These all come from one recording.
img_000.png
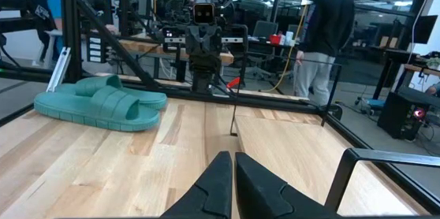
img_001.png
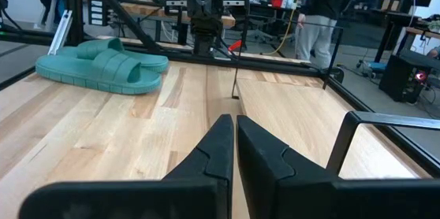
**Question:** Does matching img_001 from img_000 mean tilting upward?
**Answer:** No

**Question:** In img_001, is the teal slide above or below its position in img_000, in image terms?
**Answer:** Above

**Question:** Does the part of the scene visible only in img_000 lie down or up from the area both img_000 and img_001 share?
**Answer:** Up

